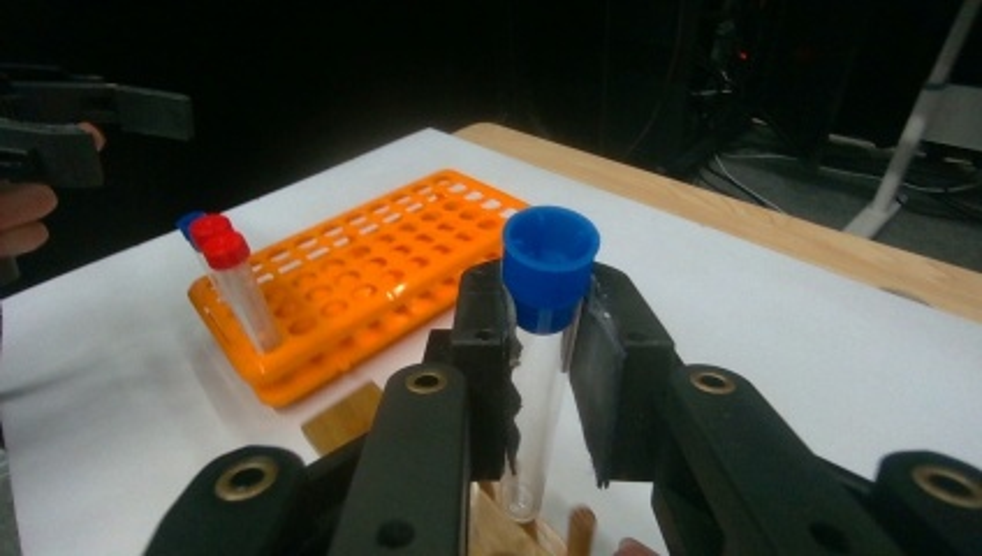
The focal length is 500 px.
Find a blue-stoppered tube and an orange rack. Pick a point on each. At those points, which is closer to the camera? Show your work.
Blue-stoppered tube: at (550, 235), depth ≈ 7.6 cm
Orange rack: at (360, 276), depth ≈ 35.1 cm
Depths: 7.6 < 35.1
Answer: blue-stoppered tube
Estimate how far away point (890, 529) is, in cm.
5.4
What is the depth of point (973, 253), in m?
1.347
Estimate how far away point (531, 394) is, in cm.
9.1
